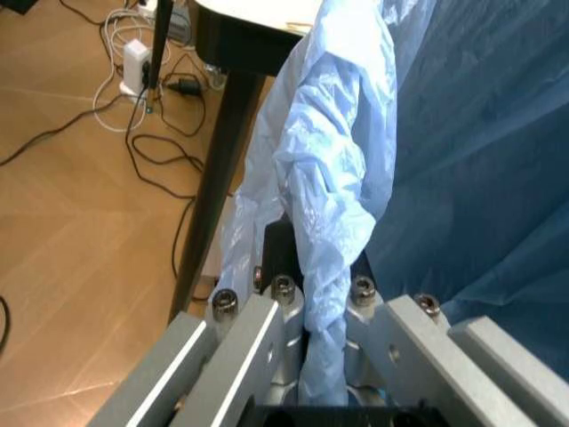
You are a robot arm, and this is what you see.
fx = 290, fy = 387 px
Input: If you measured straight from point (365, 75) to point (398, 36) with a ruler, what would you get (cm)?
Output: 5.6
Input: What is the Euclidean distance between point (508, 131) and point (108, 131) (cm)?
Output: 117.6
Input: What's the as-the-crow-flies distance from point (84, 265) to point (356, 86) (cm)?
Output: 92.9
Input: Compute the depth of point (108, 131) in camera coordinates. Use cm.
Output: 103.5
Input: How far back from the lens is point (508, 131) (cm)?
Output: 15.8
